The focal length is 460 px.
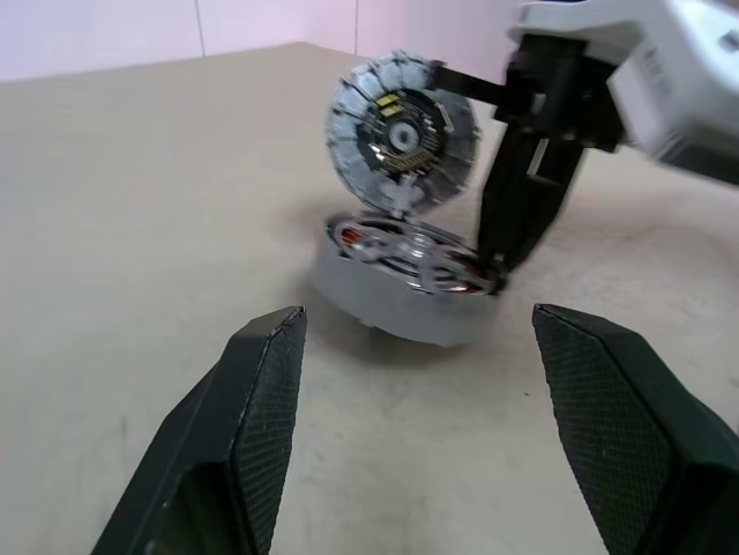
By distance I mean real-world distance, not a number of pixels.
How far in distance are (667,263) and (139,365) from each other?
331 mm

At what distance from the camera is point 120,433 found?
6.77 inches

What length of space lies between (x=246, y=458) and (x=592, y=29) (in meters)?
0.159

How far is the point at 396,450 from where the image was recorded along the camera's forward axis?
17.3cm

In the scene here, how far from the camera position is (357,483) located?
0.529 feet

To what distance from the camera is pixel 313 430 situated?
179 millimetres

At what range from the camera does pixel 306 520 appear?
5.88 inches

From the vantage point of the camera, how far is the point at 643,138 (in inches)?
4.74

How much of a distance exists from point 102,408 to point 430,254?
6.06 inches

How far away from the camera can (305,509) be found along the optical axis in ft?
0.501

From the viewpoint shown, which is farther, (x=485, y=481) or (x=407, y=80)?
(x=407, y=80)

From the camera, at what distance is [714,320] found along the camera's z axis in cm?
25.7

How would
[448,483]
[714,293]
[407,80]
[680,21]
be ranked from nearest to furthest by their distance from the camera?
[680,21] → [448,483] → [407,80] → [714,293]

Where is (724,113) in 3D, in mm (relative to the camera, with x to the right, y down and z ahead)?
(85, -40, 106)

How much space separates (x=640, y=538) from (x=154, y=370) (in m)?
0.189

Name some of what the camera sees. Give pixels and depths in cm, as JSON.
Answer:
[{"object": "motor housing", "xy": [393, 304], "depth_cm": 18.9}, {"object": "lid", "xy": [398, 121], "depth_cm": 22.3}]

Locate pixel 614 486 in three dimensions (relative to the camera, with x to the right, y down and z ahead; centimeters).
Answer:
(3.8, 3.2, 7.0)

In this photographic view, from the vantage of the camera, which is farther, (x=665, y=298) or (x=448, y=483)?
(x=665, y=298)
